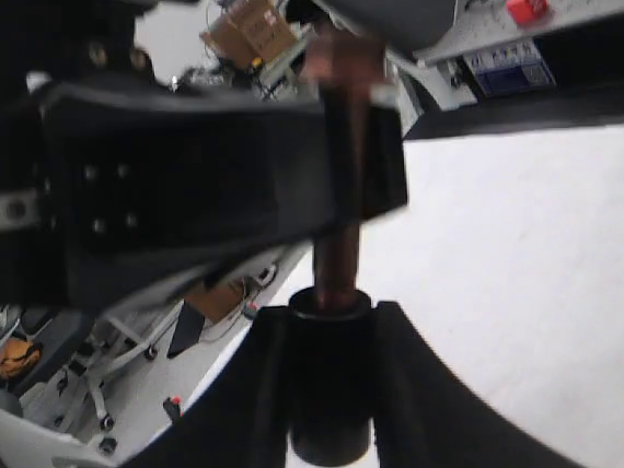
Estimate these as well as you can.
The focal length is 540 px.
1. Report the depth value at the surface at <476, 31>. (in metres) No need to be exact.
0.70 metres
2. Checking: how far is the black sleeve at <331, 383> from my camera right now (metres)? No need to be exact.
0.11 metres
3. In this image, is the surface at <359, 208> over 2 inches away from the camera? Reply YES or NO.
YES
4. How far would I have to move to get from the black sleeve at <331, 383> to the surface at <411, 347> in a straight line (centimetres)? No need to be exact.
2 centimetres
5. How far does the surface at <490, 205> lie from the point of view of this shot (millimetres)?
529 millimetres
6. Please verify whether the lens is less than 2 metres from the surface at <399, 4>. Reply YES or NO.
YES
